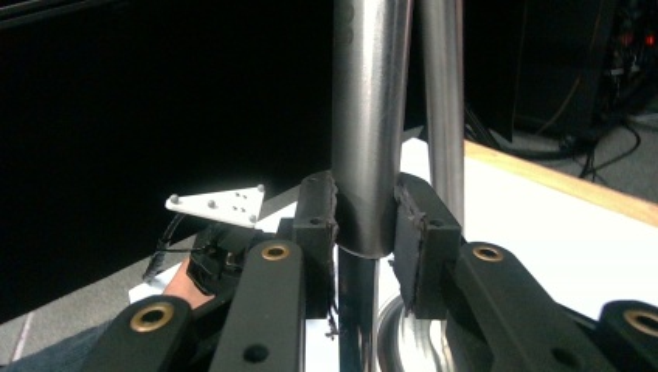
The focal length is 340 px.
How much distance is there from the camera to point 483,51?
126.3 centimetres

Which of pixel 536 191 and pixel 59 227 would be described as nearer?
pixel 536 191

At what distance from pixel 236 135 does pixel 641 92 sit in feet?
6.093

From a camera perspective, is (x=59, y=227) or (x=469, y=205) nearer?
(x=469, y=205)

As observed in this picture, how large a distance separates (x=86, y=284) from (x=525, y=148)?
1875mm

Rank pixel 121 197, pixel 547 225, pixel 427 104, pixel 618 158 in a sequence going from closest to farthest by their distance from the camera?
pixel 427 104 → pixel 547 225 → pixel 121 197 → pixel 618 158

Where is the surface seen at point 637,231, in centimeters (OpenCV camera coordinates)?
(31.4, 4.7, 34.1)

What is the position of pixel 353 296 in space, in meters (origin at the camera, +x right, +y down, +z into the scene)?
(0.008, 0.036, 0.108)

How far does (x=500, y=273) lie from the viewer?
0.212ft

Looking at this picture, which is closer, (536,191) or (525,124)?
(536,191)

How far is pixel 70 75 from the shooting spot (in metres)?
0.865

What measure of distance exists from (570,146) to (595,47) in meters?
0.428

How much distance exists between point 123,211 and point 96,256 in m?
0.185

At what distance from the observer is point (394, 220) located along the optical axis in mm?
98

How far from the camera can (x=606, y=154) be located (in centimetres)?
144.0

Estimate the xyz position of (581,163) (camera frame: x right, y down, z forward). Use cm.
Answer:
(107.3, -9.3, 142.1)

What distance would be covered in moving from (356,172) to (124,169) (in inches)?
45.10

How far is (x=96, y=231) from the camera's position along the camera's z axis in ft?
3.559

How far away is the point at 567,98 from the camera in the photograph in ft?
4.529

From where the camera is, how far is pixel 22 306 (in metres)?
1.065

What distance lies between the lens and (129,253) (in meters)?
1.176

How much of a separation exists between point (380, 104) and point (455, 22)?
0.267ft

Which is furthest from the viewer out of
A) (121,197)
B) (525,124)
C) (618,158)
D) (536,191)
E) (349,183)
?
(525,124)
